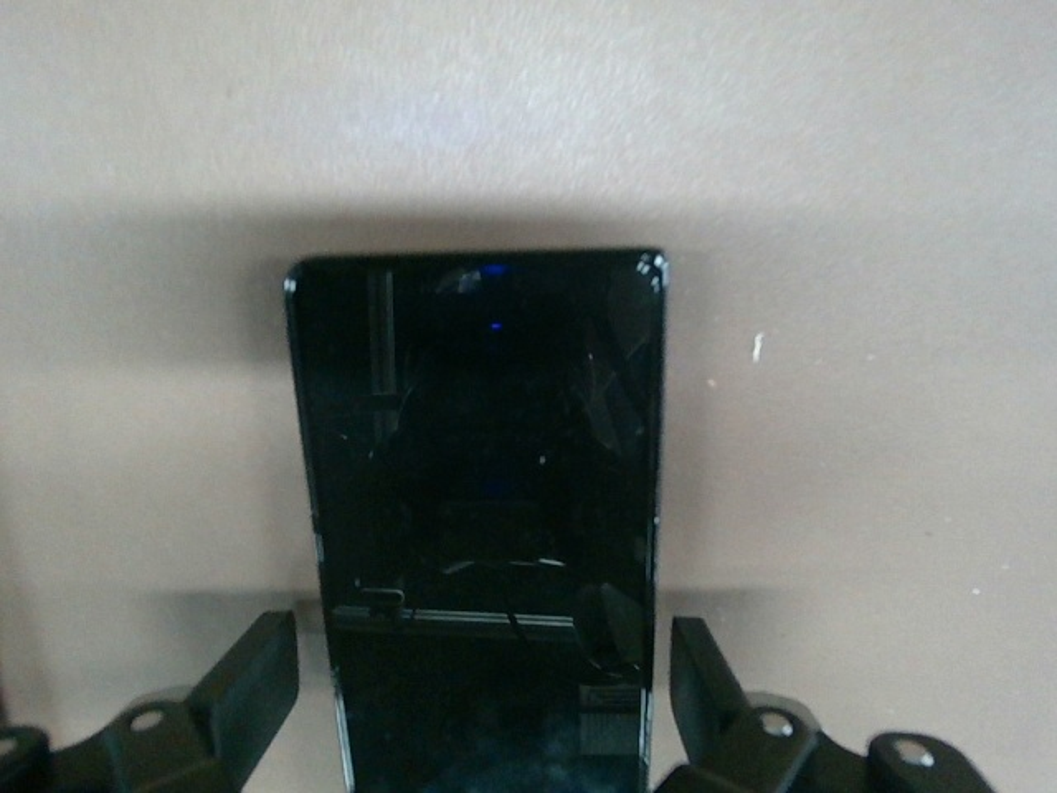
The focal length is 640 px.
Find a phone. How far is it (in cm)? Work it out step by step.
Location: (479, 389)
Edge pixels: (314, 521), (656, 521)
Span in pixels = 656 - 314 = 342 px
Physical span: about 6.9 cm
Depth = focal length * physical span / span in pixels = 640 * 6.9 / 342 = 12.9 cm
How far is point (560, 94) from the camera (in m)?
0.12
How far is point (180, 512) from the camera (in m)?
0.14
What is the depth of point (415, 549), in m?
0.13
